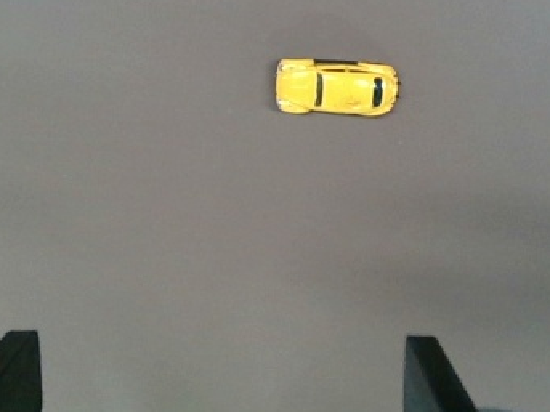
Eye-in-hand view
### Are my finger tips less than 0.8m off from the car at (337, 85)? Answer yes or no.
yes

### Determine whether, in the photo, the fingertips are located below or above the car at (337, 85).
below

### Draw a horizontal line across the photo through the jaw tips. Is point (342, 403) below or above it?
below

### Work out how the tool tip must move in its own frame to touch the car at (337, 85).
right by 0.072m, up by 0.049m, forward by 0.368m

